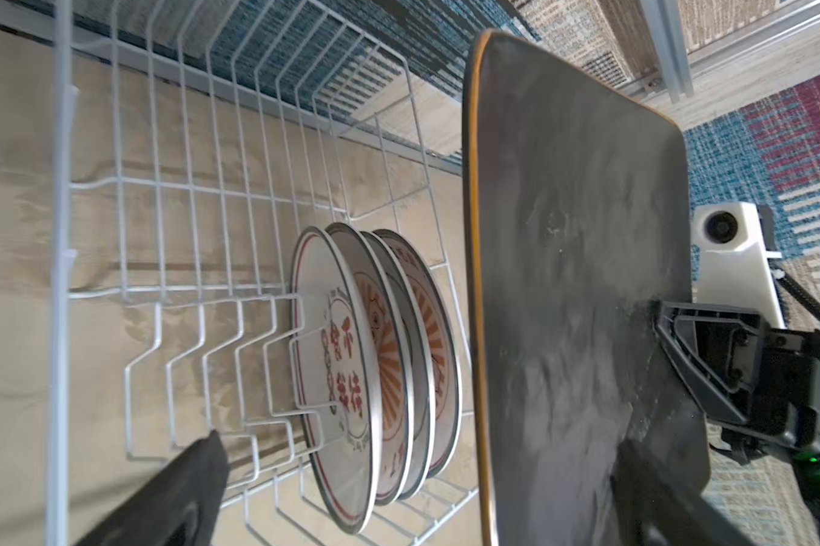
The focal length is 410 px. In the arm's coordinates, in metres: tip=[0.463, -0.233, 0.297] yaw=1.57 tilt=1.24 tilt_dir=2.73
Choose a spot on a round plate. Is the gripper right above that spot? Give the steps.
Round plate: at (386, 323)
Spot straight below the gripper: (55, 501)
Error right in the image ≈ 0.090 m
Error up in the image ≈ 0.085 m
Image right, in the arm's axes = (cos(yaw), sin(yaw)) = (cos(1.57), sin(1.57)) = (0.001, 1.000)
Image up, in the arm's axes = (-sin(yaw), cos(yaw)) = (-1.000, 0.001)
Move = error right * image right + error up * image up = 0.090 * (0.001, 1.000) + 0.085 * (-1.000, 0.001) = (-0.085, 0.090) m
Goal = tip + move = (0.463, -0.233) + (-0.085, 0.090) = (0.378, -0.143) m
Distance to move = sqrt((-0.085)^2 + 0.090^2) = 0.124 m
Lined up (within 0.02 m)? 0.124 >= 0.02, so no
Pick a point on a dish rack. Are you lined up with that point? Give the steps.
Dish rack: at (244, 68)
Spot straight below the gripper: (55, 501)
Error right in the image ≈ 0.012 m
Error up in the image ≈ 0.368 m
Image right, in the arm's axes = (cos(yaw), sin(yaw)) = (cos(1.57), sin(1.57)) = (0.001, 1.000)
Image up, in the arm's axes = (-sin(yaw), cos(yaw)) = (-1.000, 0.001)
Move = error right * image right + error up * image up = 0.012 * (0.001, 1.000) + 0.368 * (-1.000, 0.001) = (-0.368, 0.012) m
Goal = tip + move = (0.463, -0.233) + (-0.368, 0.012) = (0.095, -0.221) m
Distance to move = sqrt((-0.368)^2 + 0.012^2) = 0.368 m
Lined up (within 0.02 m)? 0.368 >= 0.02, so no
